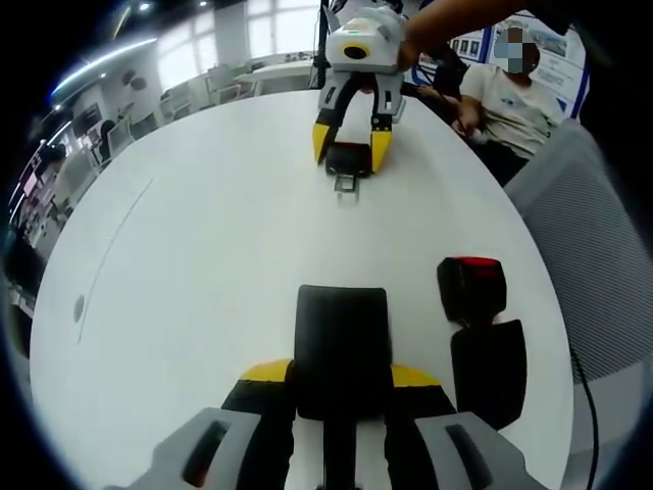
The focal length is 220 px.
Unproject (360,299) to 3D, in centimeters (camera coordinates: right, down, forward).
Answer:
(1.3, 2.1, 11.8)

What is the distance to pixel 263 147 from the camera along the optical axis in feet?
0.888

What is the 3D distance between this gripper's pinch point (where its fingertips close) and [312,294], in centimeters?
4.4

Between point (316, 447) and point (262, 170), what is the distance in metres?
0.274

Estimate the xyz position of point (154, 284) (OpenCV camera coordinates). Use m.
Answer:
(-0.168, 0.020, 0.146)

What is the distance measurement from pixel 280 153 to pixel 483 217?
268mm

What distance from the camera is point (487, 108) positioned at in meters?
0.570

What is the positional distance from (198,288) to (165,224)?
0.371 ft

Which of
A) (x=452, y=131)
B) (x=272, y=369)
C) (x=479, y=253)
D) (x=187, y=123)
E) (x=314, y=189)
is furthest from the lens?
(x=187, y=123)

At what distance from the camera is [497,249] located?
178 mm

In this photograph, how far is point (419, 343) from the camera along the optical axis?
13.1 cm

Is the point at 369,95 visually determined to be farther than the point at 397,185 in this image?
Yes

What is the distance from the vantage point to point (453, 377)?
116mm

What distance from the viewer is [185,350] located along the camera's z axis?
0.120 metres

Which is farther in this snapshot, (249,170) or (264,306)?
(249,170)

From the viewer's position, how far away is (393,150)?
0.270 metres

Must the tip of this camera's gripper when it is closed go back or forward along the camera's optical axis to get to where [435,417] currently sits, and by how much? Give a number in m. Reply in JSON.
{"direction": "back", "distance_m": 0.058}

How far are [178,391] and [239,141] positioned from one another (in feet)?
1.155

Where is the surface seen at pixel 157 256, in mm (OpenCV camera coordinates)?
(-181, -6, 163)

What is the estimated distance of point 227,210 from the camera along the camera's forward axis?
196 millimetres

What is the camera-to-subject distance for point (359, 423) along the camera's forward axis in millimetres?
103

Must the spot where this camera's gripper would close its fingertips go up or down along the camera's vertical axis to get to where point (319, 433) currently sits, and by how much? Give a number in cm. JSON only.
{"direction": "down", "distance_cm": 4.3}

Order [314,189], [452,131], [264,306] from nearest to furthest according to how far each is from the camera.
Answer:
[264,306] → [314,189] → [452,131]

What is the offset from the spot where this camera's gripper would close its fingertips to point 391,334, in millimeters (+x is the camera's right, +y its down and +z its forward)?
(33, -11, 19)

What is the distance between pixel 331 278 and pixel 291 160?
0.568 ft

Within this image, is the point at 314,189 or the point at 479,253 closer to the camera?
the point at 479,253

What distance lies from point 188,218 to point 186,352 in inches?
5.62
